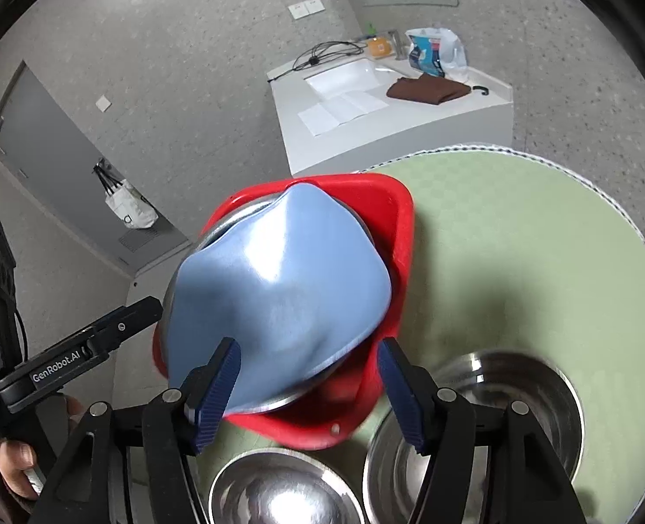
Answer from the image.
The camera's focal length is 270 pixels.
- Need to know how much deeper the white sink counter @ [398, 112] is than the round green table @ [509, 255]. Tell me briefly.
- Estimated 32.7 centimetres.
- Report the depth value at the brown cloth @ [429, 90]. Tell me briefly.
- Approximately 55.0 centimetres.
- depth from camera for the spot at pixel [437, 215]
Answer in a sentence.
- It's about 26.7 centimetres away.
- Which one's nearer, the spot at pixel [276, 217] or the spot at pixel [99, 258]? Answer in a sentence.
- I'd say the spot at pixel [276, 217].
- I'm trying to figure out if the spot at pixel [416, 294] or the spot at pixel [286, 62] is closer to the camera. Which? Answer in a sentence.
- The spot at pixel [416, 294] is nearer the lens.
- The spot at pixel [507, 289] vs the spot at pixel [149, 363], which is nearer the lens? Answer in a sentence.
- The spot at pixel [507, 289] is nearer.
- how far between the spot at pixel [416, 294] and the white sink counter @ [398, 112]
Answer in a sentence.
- I get 49.5 centimetres.
